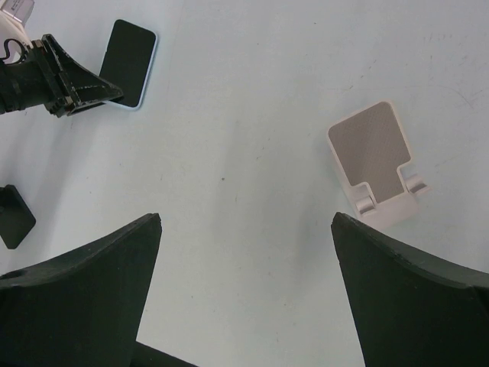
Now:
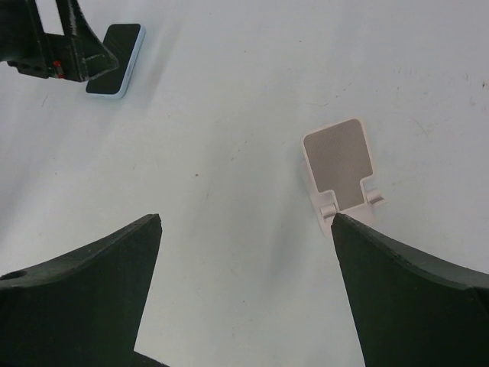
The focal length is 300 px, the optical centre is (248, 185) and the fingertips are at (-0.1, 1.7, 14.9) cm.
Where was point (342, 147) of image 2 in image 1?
[372, 134]
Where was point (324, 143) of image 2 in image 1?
[351, 132]
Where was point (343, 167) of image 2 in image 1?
[375, 156]
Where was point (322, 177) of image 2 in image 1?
[354, 170]
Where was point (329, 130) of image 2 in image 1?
[356, 118]
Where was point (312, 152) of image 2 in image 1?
[339, 144]
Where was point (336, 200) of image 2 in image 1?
[372, 192]
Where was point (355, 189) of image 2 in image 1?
[392, 179]
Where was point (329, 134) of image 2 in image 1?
[356, 123]
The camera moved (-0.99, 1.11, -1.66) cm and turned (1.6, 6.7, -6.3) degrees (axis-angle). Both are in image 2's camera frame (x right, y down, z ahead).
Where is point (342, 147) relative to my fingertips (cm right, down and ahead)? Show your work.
Match in image 1: (372, 134)
Lens distortion: small
Corrected for the turn = (372, 134) rotated by (-1.6, -6.7, 6.3) degrees = (336, 156)
Disparity in y = 156 - 147 = 9 px, too small to triangulate
Estimated depth: about 30.1 cm
Right of the camera = (x - centre x) * depth / focal length = (342 - 248) * 30.1 / 300 = 9.4 cm
Down from the camera = (y - centre y) * depth / focal length = (147 - 185) * 30.1 / 300 = -3.8 cm
From the fingertips = (right, down, depth) - fingertips = (9.4, -3.8, 30.1) - (-0.1, 1.7, 14.9) = (9.5, -5.5, 15.2) cm
Is that point where the fingertips would close? no
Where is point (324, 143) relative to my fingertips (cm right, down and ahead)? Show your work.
Match in image 1: (351, 132)
Lens distortion: small
Corrected for the turn = (351, 132) rotated by (-1.6, -6.7, 6.3) degrees = (317, 151)
Disparity in y = 151 - 143 = 8 px, too small to triangulate
Estimated depth: about 30.1 cm
Right of the camera = (x - centre x) * depth / focal length = (324 - 248) * 30.1 / 300 = 7.6 cm
Down from the camera = (y - centre y) * depth / focal length = (143 - 185) * 30.1 / 300 = -4.2 cm
From the fingertips = (right, down, depth) - fingertips = (7.6, -4.2, 30.1) - (-0.1, 1.7, 14.9) = (7.7, -5.9, 15.2) cm
Is that point where the fingertips would close? no
